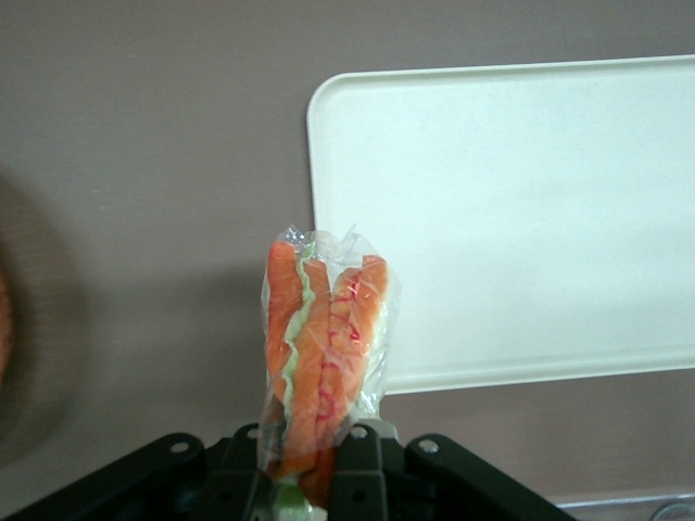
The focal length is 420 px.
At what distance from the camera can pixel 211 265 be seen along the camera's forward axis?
1.162ft

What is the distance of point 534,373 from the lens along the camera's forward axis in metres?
0.381

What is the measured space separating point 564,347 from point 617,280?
0.247ft

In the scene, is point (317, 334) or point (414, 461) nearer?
point (414, 461)

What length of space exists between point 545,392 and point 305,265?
31.5 centimetres

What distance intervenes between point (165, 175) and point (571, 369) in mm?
392

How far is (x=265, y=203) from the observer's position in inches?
13.70

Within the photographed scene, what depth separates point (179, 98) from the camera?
33.2cm

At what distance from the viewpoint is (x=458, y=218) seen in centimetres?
35.5

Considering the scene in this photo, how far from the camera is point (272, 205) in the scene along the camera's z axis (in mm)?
348

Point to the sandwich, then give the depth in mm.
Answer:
(323, 357), 128 mm

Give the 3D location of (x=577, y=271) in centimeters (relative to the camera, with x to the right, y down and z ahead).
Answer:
(19.9, 0.5, 36.8)

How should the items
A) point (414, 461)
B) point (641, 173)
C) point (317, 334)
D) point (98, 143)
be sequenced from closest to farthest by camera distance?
point (414, 461) → point (317, 334) → point (98, 143) → point (641, 173)

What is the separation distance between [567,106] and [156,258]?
0.363 m

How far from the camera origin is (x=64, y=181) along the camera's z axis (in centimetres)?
33.8

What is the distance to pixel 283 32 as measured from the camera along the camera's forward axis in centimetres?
32.8

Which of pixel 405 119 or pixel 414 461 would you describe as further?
pixel 405 119

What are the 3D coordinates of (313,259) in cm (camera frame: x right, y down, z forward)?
(-1.5, -0.3, 17.4)
